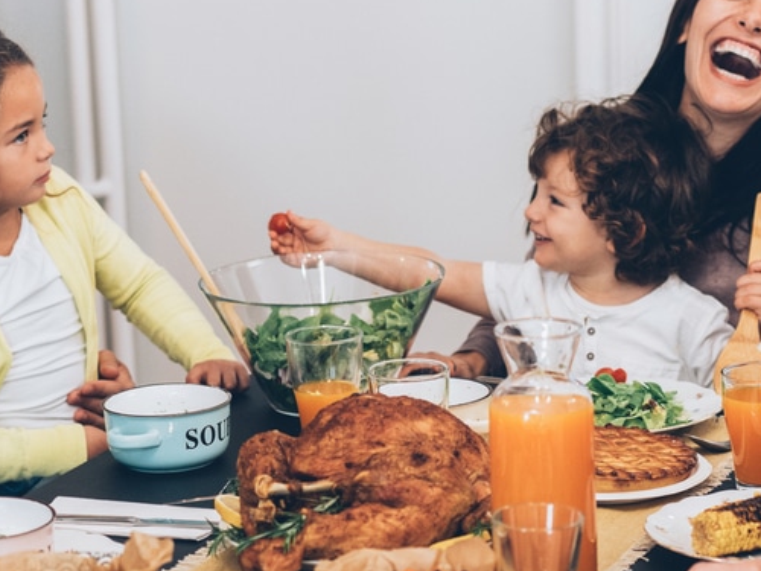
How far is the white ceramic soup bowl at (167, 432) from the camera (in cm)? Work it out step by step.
Edges: (106, 427), (229, 427)
True span ~ 14.4 cm
Span in the image = 229 - 106 = 123 px
Focal length ~ 1890 px
Distance from the camera = focal length * true span / span in the image = 1890 * 14.4 / 123 = 221.3 cm
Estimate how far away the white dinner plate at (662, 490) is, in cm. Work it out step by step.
Edges: (596, 502), (706, 458)
True span ~ 13.1 cm
Span in the image = sqrt((706 - 596)**2 + (502 - 458)**2) = 118 px
Distance from the camera = focal length * true span / span in the image = 1890 * 13.1 / 118 = 209.8 cm
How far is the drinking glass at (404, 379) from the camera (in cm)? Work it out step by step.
Edges: (368, 369), (449, 385)
True span ~ 10.2 cm
Span in the image = sqrt((449 - 368)**2 + (385 - 369)**2) = 83 px
Distance from the camera = focal length * true span / span in the image = 1890 * 10.2 / 83 = 232.3 cm
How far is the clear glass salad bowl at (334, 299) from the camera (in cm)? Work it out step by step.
Edges: (200, 293), (435, 293)
True span ~ 29.3 cm
Span in the image = 435 - 200 = 235 px
Distance from the camera = focal length * true span / span in the image = 1890 * 29.3 / 235 = 235.6 cm
